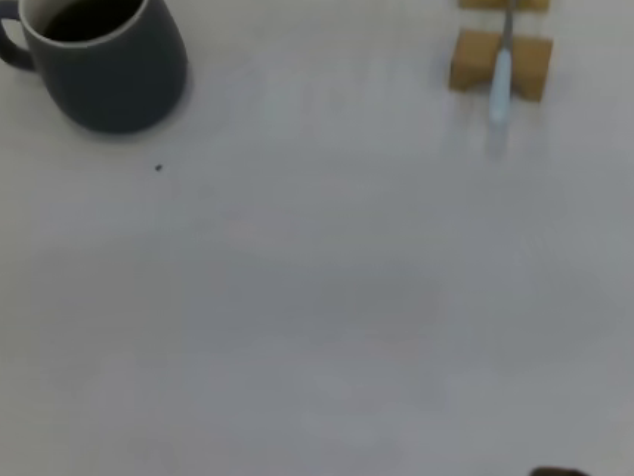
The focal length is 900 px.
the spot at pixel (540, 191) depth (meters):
0.555
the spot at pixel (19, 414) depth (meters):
0.509
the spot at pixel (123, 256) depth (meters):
0.554
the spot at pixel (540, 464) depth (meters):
0.474
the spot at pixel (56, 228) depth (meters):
0.567
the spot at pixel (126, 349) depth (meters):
0.524
